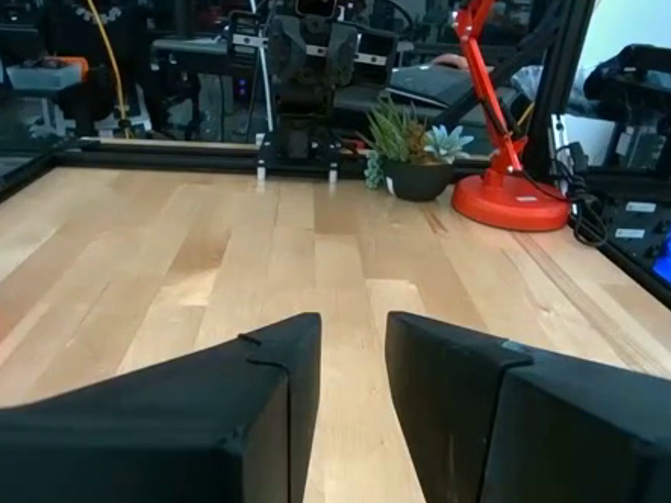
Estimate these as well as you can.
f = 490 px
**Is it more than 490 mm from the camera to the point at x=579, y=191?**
Yes.

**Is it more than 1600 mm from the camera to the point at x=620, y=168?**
No.

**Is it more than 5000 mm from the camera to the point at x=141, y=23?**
No.

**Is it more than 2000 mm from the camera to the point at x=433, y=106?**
No.

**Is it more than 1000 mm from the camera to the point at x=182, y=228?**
No.

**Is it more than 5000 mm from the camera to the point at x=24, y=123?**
No.

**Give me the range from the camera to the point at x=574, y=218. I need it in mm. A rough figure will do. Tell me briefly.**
Close to 599 mm.

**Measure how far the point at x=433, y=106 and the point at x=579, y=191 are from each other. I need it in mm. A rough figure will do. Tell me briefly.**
The distance is about 337 mm.

